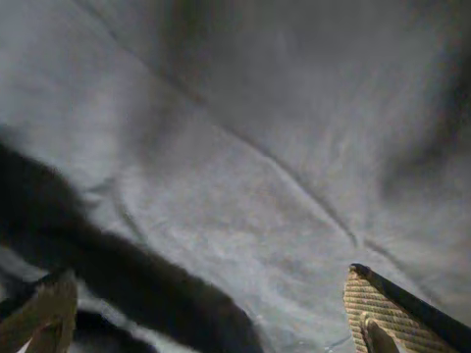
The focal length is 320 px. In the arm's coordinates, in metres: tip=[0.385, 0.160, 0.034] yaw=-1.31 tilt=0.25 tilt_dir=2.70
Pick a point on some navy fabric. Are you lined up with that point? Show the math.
Navy fabric: pixel (269, 147)
Going straight down, the gripper lands at: (226, 194)
Gap right in the image ≈ 0.014 m
Gap up in the image ≈ 0.025 m
Image right, in the arm's axes = (cos(yaw), sin(yaw)) = (cos(-1.31), sin(-1.31)) = (0.258, -0.966)
Image up, in the arm's axes = (-sin(yaw), cos(yaw)) = (0.966, 0.258)
Move = gap right × image right + gap up × image up = 0.014 × (0.258, -0.966) + 0.025 × (0.966, 0.258) = (0.028, -0.007) m
Goal = tip + move = (0.385, 0.160) + (0.028, -0.007) = (0.413, 0.153) m
Distance to move = √(0.028² + (-0.007)²) = 0.029 m
Lined up (within 0.02 m)? 0.029 ≥ 0.02, so no
